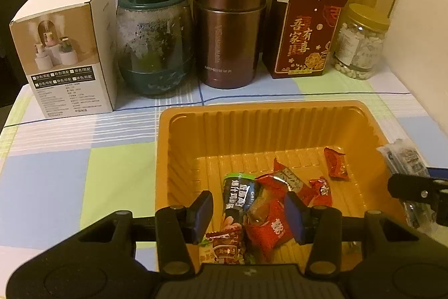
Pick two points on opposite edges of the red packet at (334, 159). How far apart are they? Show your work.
Actual span ≈ 3.9 cm
Edges: (333, 149), (338, 178)
Apparent span = √((338 - 333)² + (178 - 149)²) = 29 px
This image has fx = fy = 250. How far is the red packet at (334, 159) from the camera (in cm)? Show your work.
Distance from the camera = focal length × actual span / apparent span = 250 × 3.9 / 29 = 33.6 cm
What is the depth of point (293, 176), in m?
0.28
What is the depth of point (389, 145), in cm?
18.1
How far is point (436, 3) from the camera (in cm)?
35.8
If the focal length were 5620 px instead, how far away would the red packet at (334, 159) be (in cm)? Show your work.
Distance from the camera = focal length × actual span / apparent span = 5620 × 3.9 / 29 = 755.8 cm
